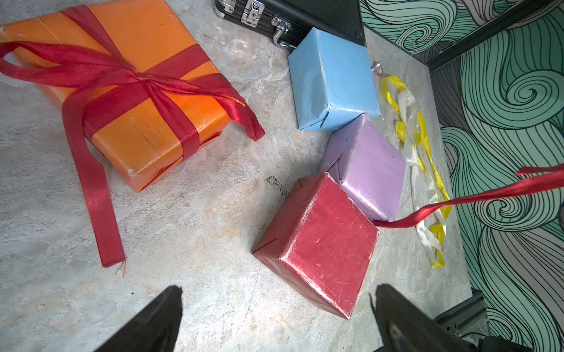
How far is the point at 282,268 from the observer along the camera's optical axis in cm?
23.3

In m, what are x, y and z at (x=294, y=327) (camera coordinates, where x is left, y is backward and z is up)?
(-0.025, -0.291, -0.204)

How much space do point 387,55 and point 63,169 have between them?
2.425ft

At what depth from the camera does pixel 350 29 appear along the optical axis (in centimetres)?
38.4

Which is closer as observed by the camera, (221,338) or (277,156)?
(221,338)

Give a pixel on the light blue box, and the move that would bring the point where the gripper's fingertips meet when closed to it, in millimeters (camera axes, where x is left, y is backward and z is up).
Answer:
[332,79], offset (-86, -215, 198)

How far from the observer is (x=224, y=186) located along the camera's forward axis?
0.923 feet

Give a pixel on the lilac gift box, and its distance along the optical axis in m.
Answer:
(366, 170), 0.311 m

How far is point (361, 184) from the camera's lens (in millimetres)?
301

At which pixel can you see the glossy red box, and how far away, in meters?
(317,244), 0.247 meters

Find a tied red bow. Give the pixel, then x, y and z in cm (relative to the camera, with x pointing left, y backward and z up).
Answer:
(143, 79), at (12.0, -17.6, 8.4)

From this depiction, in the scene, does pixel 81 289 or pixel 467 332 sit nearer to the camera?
pixel 81 289

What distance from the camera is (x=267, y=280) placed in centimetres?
28.5

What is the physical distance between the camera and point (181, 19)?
29.5 centimetres

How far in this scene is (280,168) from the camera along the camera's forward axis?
1.085ft

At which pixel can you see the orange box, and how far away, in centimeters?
(146, 27), 19.1 centimeters

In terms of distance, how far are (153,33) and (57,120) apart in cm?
13.4

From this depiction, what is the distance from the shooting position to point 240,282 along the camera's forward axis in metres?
0.267

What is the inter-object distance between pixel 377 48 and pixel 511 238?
634 mm

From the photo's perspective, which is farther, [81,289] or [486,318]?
[486,318]

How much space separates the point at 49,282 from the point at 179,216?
0.396 feet

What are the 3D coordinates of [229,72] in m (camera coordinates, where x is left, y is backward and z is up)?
(0.077, -0.316, 0.161)
